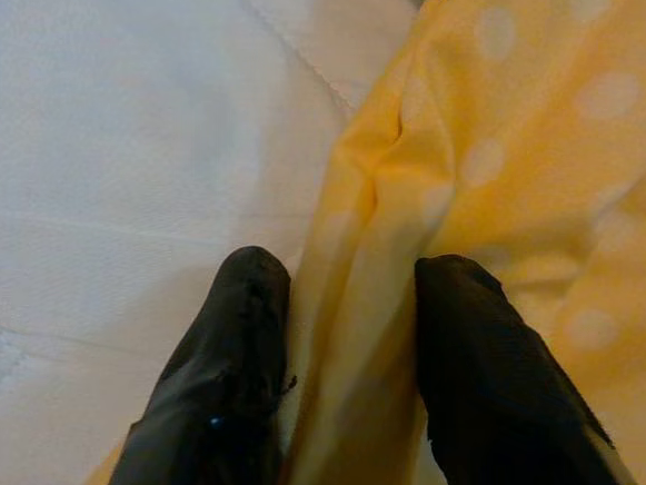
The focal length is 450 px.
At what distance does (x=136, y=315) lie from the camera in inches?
4.04

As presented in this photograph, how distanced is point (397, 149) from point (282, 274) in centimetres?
3.4

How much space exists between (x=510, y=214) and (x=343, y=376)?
0.048 m

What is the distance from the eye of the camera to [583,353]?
4.05 inches

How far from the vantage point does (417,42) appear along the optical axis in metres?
0.094

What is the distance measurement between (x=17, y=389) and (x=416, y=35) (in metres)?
0.114

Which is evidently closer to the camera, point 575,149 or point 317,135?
point 575,149

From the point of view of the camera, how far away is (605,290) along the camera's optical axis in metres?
0.101

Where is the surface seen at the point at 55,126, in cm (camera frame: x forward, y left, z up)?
(10.8, 6.6, 2.8)

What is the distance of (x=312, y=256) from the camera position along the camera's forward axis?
89 millimetres

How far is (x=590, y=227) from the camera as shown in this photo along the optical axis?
3.81 inches

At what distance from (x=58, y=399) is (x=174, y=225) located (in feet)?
0.148

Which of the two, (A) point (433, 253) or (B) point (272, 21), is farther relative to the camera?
(B) point (272, 21)

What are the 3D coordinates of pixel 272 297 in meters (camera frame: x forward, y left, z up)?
(0.078, 0.009, -0.010)

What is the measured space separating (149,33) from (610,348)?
0.138 metres

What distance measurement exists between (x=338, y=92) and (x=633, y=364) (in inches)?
3.67

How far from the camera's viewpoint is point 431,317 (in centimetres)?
7.7

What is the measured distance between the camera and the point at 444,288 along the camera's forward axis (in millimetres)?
78

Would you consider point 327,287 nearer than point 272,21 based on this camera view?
Yes

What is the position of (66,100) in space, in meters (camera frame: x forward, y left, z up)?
(0.110, 0.064, 0.035)

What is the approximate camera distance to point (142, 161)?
11.1 centimetres
